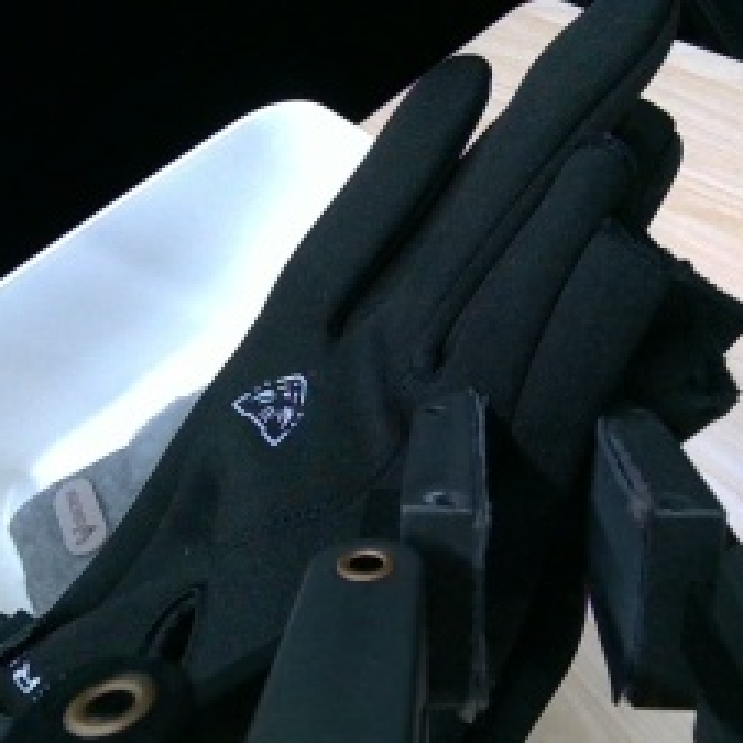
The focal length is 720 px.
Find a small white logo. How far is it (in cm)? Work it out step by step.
Location: (272, 404)
Opposite edges: (255, 424), (304, 380)
Size in pixels = √((304 - 255)² + (424 - 380)²) = 66 px
Actual size ≈ 1.1 cm
Distance from the camera = focal length × actual size / size in pixels = 720 × 1.1 / 66 = 12.0 cm
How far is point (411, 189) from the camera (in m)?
0.127
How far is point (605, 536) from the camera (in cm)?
8.7
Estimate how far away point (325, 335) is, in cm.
12.6
